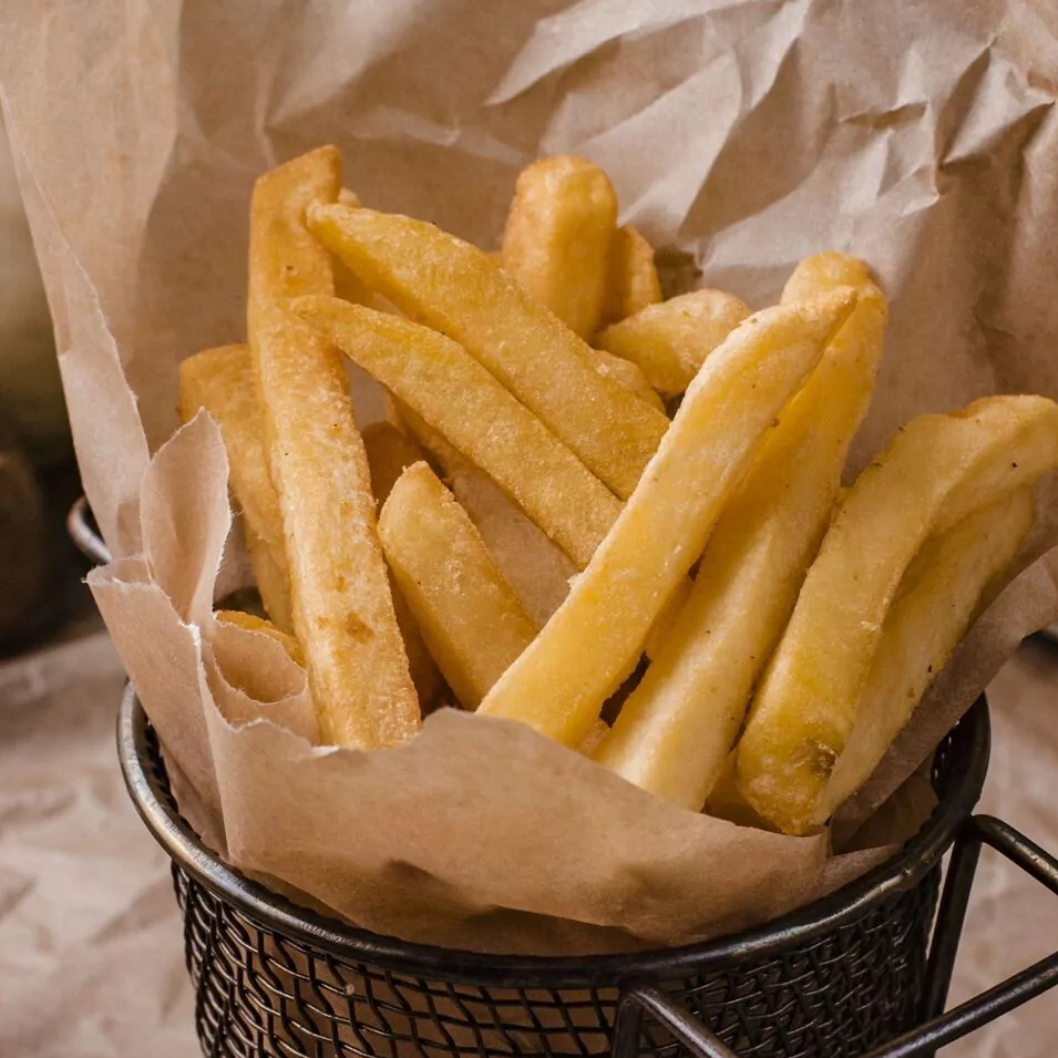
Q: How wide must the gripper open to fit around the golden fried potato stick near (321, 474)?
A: around 0.4 inches
